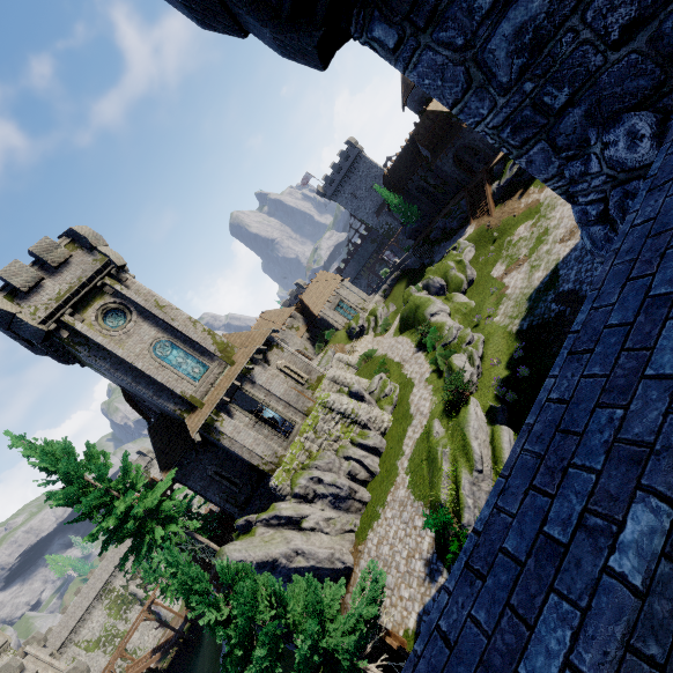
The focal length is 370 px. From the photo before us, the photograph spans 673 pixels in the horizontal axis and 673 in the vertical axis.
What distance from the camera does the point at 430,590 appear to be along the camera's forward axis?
15.4m

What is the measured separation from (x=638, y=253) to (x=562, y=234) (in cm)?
2743

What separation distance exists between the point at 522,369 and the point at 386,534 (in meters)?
11.4

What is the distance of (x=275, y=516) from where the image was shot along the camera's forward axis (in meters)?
21.9

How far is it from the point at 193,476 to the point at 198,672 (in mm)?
29773

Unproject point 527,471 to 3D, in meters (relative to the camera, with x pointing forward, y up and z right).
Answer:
(2.29, -0.82, 1.17)

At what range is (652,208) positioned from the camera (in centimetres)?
268

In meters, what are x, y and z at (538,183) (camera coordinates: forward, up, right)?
(34.25, 14.40, 18.92)

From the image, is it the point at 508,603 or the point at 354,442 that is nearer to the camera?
the point at 508,603

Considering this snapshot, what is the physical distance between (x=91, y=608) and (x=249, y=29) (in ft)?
295

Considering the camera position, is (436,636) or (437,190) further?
(437,190)

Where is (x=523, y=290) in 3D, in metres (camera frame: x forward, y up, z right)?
(25.60, 3.21, 12.96)

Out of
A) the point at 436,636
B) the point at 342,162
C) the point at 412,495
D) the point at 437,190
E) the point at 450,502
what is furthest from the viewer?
the point at 342,162

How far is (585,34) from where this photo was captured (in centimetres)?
374

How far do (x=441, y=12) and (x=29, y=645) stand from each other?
69.4 m

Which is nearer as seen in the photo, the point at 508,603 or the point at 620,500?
the point at 620,500

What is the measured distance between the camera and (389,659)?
51.0ft

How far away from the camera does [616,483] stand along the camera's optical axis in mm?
1771

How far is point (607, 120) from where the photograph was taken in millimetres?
4225

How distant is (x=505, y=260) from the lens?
3136 centimetres

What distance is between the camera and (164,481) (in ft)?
71.6

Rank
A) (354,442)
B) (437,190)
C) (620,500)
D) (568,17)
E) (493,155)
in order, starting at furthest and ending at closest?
(437,190)
(493,155)
(354,442)
(568,17)
(620,500)

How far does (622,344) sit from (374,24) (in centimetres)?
478
